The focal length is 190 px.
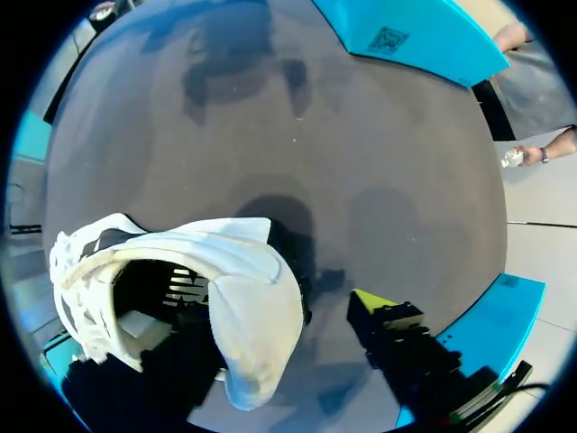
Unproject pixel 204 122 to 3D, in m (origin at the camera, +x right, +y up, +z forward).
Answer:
(-0.090, 0.092, 0.142)

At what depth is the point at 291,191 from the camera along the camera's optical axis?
0.156 m

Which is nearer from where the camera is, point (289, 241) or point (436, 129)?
point (289, 241)

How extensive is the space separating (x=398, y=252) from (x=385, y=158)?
3.75 inches

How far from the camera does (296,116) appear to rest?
0.507ft

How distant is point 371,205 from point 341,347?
6.02 inches

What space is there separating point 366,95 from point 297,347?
0.276 meters

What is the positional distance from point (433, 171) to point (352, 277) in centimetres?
15.6

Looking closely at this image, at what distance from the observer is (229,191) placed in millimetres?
149

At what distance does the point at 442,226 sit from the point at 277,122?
216 millimetres

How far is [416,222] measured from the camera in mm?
177

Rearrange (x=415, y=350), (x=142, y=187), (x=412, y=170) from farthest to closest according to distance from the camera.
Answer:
1. (x=412, y=170)
2. (x=142, y=187)
3. (x=415, y=350)

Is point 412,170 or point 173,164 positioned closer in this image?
point 173,164

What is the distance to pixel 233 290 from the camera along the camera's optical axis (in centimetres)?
6.1

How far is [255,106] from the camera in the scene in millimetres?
149

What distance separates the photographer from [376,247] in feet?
0.557

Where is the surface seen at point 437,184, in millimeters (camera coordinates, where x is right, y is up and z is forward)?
(163, 45, 181)

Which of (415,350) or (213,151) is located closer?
(415,350)

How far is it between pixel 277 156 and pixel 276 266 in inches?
4.07

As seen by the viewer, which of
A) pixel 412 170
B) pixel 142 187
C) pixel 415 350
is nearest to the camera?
pixel 415 350

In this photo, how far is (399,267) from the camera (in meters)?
0.175

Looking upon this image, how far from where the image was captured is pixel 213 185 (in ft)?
0.480

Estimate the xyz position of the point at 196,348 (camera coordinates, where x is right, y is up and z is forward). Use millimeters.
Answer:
(-41, -50, 54)
